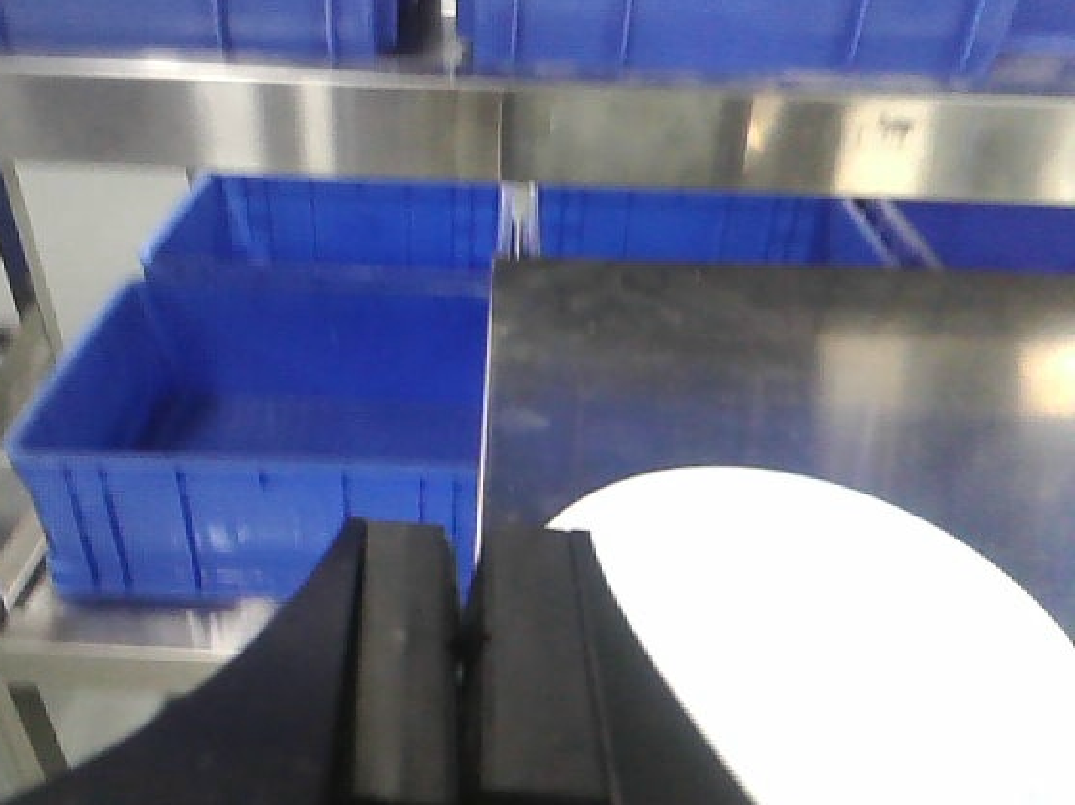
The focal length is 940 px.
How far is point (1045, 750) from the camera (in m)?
0.28
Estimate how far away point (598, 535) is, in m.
0.35
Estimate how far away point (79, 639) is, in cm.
90.9
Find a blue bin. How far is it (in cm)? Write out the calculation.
Location: (932, 22)
Edges: (460, 22), (1010, 22)
Size in pixels = 1010 - 460 = 550 px
Physical size ≈ 31.2 cm
Distance from the camera = focal length · physical size / size in pixels = 940 · 31.2 / 550 = 53.3 cm
